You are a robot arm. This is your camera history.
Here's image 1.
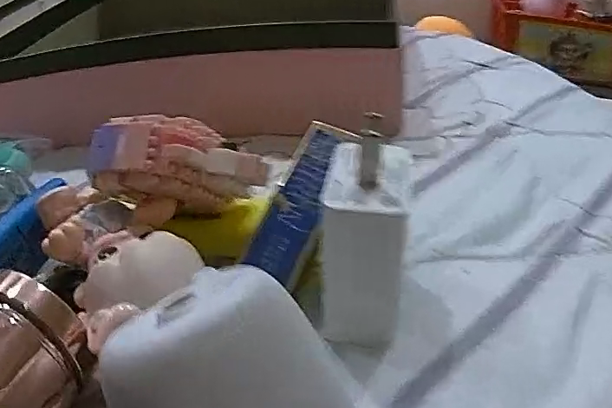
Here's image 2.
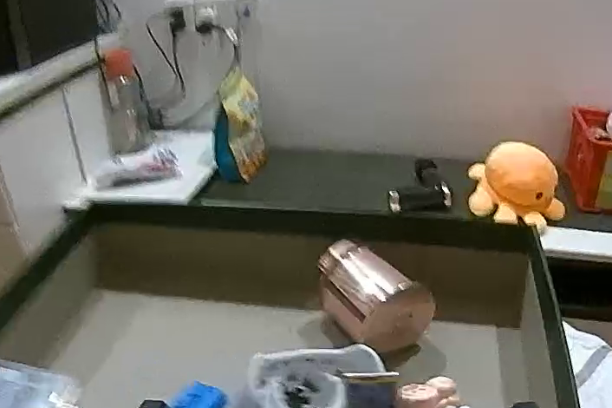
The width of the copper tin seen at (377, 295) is 0.043m.
